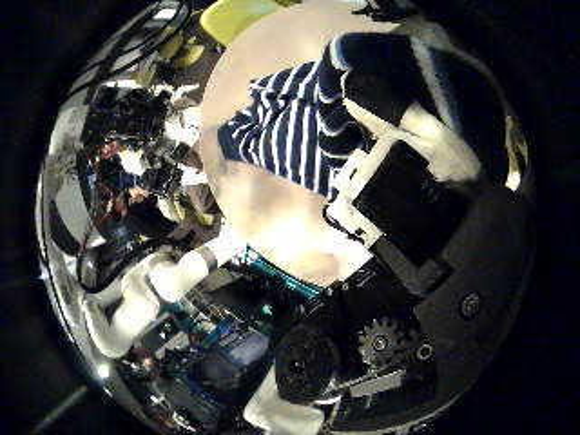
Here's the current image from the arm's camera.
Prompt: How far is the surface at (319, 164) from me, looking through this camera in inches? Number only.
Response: 9.2

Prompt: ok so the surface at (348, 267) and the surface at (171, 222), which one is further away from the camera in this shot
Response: surface at (171, 222)

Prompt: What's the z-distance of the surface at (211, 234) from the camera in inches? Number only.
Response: 67.0

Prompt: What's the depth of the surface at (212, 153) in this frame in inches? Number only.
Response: 14.4

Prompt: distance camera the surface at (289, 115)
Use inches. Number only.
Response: 8.2

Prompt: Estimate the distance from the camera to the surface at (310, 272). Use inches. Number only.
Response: 13.2

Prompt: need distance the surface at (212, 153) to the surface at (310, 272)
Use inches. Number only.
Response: 17.5

